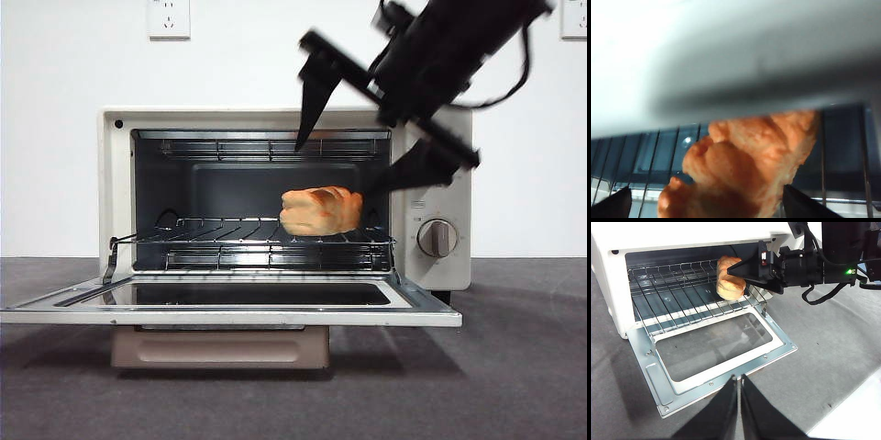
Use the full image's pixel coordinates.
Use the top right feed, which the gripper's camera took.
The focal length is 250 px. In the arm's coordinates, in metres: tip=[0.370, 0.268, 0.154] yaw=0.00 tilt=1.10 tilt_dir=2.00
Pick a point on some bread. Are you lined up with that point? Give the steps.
Bread: at (736, 191)
Where the gripper would land if lowered vertically: (708, 194)
Offset right in the picture ≈ 0.017 m
Offset up in the picture ≈ -0.003 m
Picture right, in the arm's axes = (cos(yaw), sin(yaw)) = (cos(0.00), sin(0.00)) = (1.000, 0.000)
Picture up, in the arm's axes = (-sin(yaw), cos(yaw)) = (0.000, 1.000)
Move = offset right × picture right + offset up × picture up = 0.017 × (1.000, 0.000) + (-0.003) × (0.000, 1.000) = (0.017, -0.003) m
Goal = tip + move = (0.370, 0.268) + (0.017, -0.003) = (0.387, 0.265) m
Length of the move = √(0.017² + (-0.003)²) = 0.017 m
Lined up (within 0.02 m)? 0.017 < 0.02, so yes
